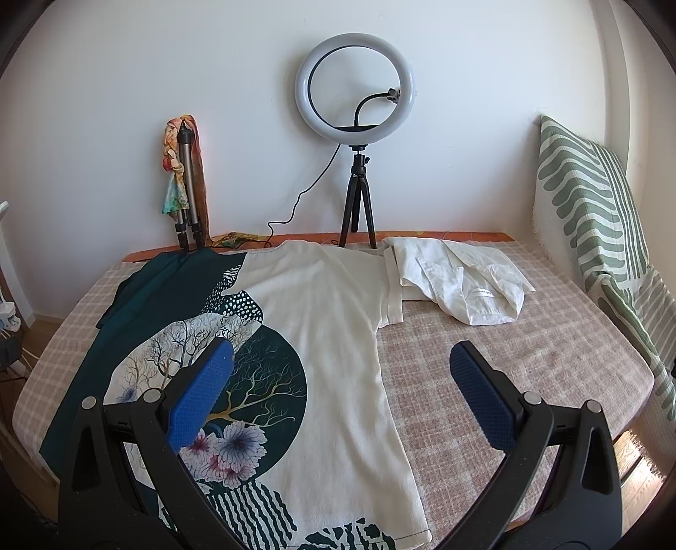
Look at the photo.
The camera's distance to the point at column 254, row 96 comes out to 47.4 centimetres.
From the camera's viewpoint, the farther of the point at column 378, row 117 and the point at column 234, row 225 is the point at column 234, row 225.
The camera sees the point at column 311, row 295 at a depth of 42.2 centimetres.
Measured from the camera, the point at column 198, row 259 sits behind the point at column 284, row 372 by 22.1 centimetres.
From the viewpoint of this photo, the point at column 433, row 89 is 49.6 centimetres away.
